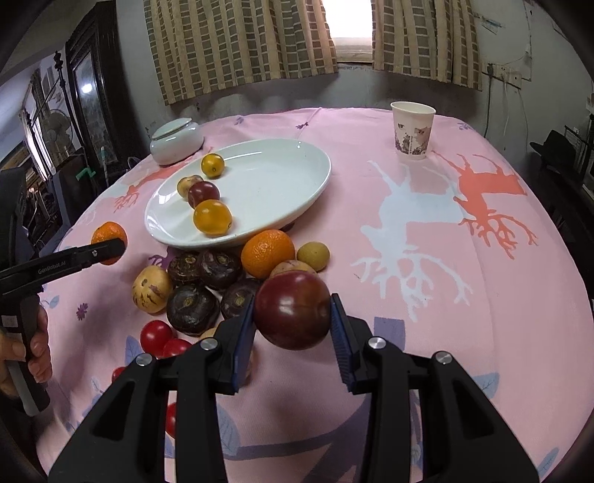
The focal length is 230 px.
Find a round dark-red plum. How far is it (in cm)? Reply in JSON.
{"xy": [292, 309], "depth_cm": 9.9}
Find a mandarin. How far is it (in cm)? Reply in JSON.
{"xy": [108, 231], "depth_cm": 17.5}
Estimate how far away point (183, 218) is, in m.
0.281
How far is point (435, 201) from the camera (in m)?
0.231
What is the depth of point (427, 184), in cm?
25.6
